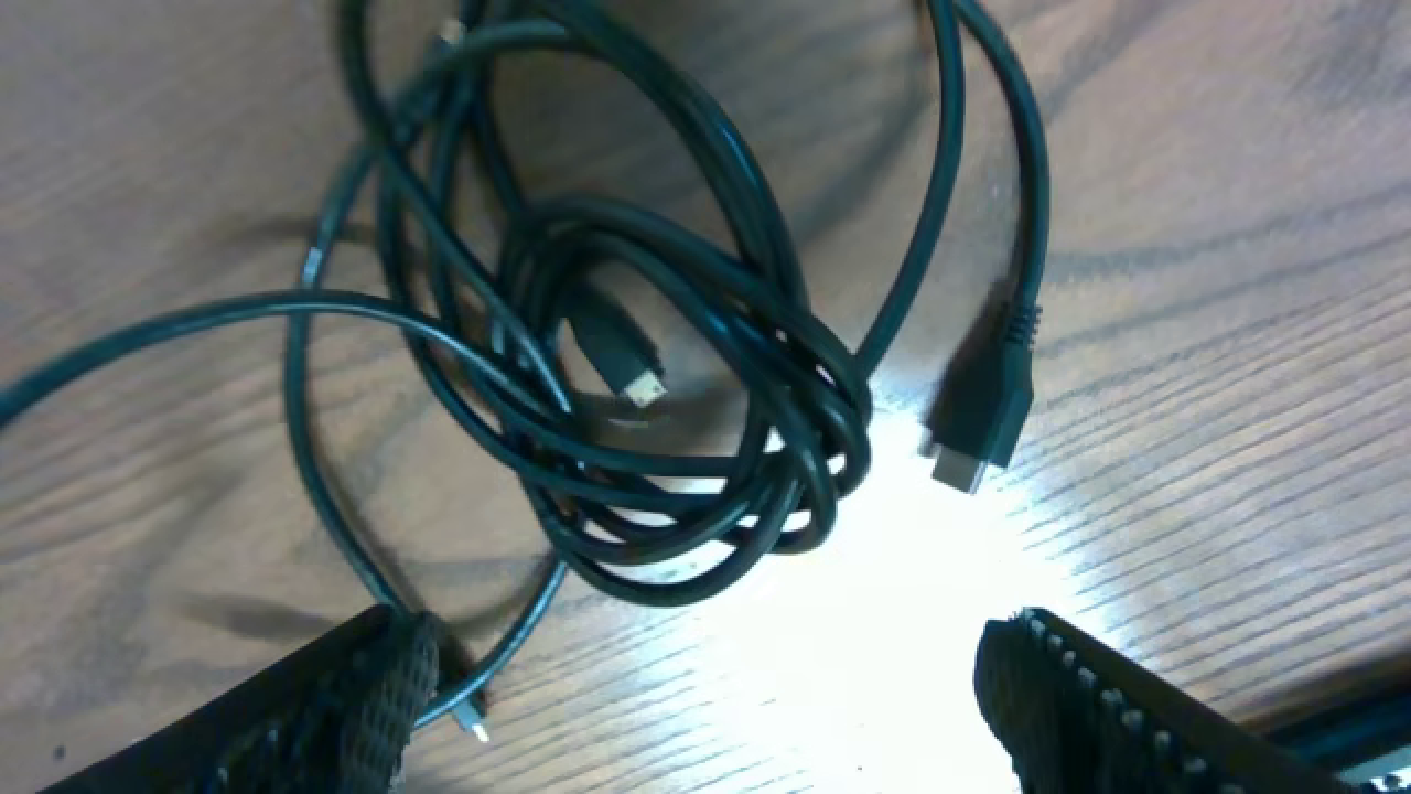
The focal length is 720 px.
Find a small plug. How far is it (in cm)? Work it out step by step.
Location: (986, 393)
Opposite edges: (952, 487), (1020, 307)
Span in the image = sqrt((1020 - 952)**2 + (487 - 307)**2) = 192 px
True span ~ 5.1 cm
Distance = focal length * true span / span in the image = 720 * 5.1 / 192 = 19.1 cm
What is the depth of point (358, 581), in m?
0.221
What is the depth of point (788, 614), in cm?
21.4
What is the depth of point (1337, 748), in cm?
19.9
